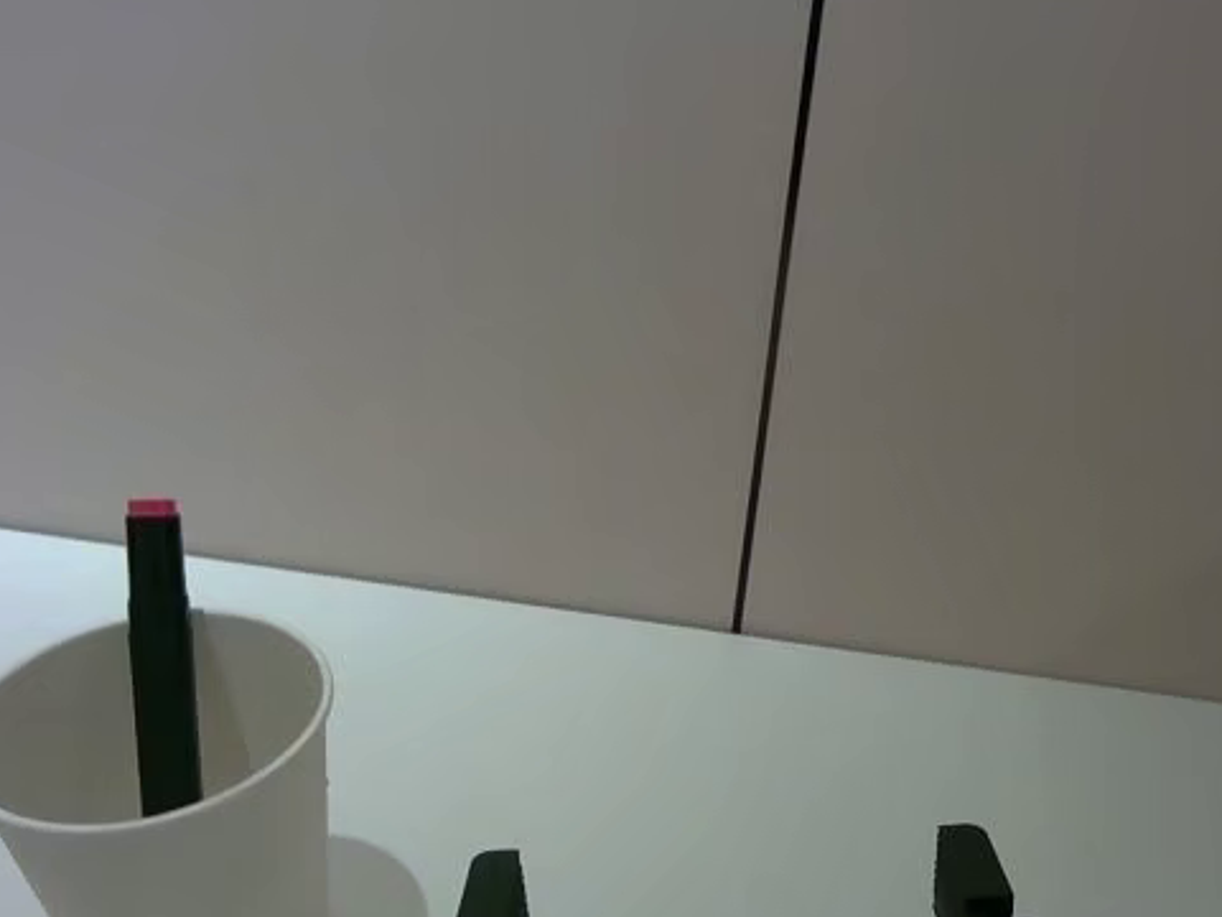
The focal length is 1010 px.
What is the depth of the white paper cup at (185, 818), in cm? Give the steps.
Physical size: about 8.2 cm
Edges: (48, 913), (323, 725)
Size in pixels = sqrt((323 - 48)^2 + (913 - 725)^2) = 333 px
Depth = focal length * physical size / size in pixels = 1010 * 8.2 / 333 = 24.9 cm
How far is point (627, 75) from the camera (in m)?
0.37
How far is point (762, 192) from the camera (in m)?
0.39
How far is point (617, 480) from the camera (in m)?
0.47
